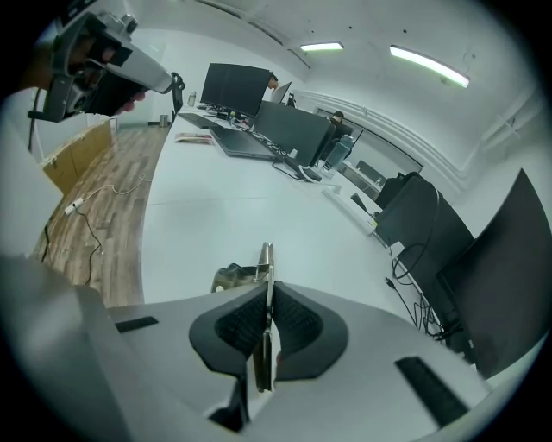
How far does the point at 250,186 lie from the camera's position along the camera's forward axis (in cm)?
31.7

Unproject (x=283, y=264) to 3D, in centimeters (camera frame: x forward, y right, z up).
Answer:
(19.5, 1.0, -7.0)

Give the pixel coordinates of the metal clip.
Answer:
(264, 262)

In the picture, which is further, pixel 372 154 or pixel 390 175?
pixel 372 154

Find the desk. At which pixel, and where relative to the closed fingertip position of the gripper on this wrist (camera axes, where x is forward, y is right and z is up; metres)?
(216, 207), offset (0.117, -0.103, 0.074)

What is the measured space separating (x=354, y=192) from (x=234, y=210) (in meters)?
0.790

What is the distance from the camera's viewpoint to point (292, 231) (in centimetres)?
25.7

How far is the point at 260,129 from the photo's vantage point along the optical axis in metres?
0.833

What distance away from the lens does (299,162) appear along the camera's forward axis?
0.590 metres

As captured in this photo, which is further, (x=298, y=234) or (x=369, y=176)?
(x=369, y=176)

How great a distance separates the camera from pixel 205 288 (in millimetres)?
129

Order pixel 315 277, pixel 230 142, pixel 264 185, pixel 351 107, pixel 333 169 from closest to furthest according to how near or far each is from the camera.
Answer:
pixel 315 277 → pixel 264 185 → pixel 230 142 → pixel 333 169 → pixel 351 107

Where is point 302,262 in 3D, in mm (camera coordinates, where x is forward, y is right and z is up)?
(212, 43, -72)

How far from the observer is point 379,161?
2.497 m

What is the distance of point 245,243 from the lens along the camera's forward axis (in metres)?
0.196

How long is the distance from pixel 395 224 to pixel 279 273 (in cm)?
42.5

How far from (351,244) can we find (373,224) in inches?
6.65

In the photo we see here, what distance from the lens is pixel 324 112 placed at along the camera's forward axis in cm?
320.3

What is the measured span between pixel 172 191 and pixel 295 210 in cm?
26.8
